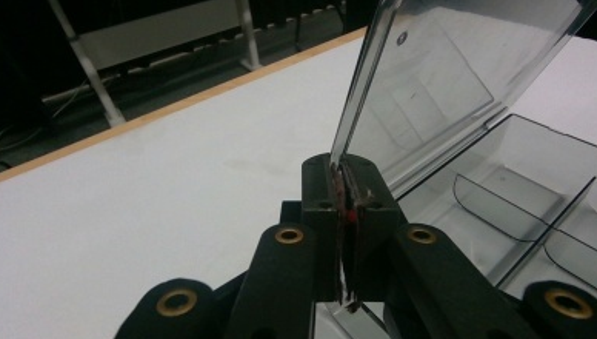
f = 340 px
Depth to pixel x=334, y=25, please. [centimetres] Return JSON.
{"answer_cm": 223.8}
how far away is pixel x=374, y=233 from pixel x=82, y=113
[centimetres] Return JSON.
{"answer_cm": 193.9}
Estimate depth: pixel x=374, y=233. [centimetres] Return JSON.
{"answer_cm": 7.6}
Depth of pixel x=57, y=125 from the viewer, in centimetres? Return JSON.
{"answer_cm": 157.4}
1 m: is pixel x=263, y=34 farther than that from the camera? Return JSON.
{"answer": true}
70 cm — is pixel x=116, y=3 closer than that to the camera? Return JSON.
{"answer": false}
